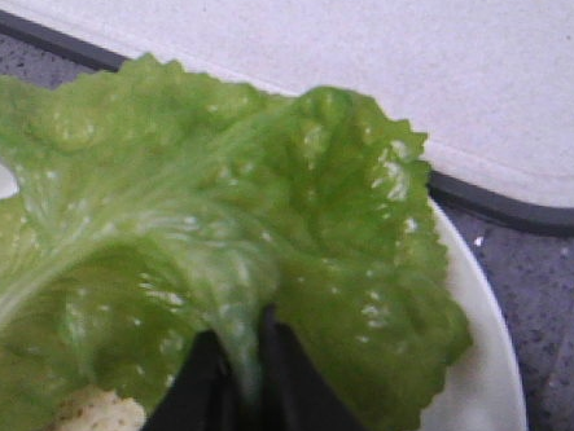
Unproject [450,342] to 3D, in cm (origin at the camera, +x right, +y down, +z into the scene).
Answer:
(3.5, 2.8, 14.3)

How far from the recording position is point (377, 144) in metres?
0.17

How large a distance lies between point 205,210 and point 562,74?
0.14 metres

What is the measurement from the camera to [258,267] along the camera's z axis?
11.6 centimetres

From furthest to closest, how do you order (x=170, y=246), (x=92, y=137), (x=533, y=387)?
(x=533, y=387) > (x=92, y=137) > (x=170, y=246)

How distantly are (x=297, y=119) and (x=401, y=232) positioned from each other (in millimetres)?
36

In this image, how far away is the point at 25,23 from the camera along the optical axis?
231mm

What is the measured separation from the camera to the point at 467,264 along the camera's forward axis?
0.17 metres

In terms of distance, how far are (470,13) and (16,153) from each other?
0.523ft

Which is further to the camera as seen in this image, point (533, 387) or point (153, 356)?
point (533, 387)

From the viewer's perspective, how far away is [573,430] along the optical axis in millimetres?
169

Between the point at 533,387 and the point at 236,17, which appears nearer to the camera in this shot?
the point at 533,387

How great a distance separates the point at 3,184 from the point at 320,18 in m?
0.12

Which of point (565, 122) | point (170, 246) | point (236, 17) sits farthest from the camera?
point (236, 17)

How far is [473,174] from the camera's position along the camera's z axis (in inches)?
7.65

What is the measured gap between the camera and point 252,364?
106 millimetres

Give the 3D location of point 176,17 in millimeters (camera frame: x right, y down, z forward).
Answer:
(-40, -72, 229)

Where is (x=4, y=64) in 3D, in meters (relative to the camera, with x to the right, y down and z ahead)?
(-0.106, -0.057, 0.232)

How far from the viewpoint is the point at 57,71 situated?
22.9 cm

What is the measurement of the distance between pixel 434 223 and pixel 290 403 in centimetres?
8.2

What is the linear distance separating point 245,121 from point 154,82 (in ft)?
0.08

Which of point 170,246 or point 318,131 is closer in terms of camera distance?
point 170,246

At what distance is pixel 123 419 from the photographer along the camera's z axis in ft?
0.49
